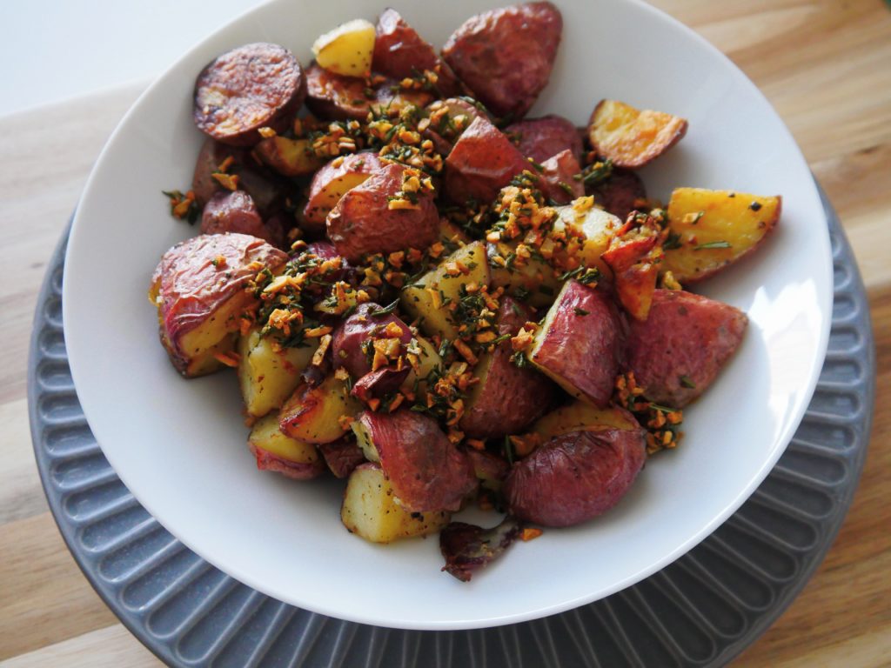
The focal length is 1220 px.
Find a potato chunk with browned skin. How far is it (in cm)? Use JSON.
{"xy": [633, 133], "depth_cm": 40.6}
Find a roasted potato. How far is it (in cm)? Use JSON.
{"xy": [206, 295], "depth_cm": 35.5}
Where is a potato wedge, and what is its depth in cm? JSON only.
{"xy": [714, 230], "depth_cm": 38.3}
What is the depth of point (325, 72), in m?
0.402
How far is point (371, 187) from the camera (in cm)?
36.4
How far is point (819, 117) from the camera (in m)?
0.483
